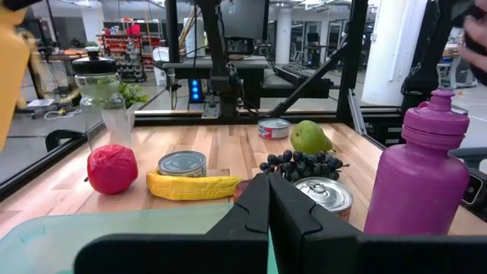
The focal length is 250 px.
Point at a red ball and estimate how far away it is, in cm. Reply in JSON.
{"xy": [112, 163], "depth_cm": 38.0}
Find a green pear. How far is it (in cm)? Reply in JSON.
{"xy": [310, 141], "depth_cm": 52.5}
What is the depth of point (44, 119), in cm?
359.2
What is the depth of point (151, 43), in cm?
435.2
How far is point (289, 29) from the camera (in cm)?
395.7
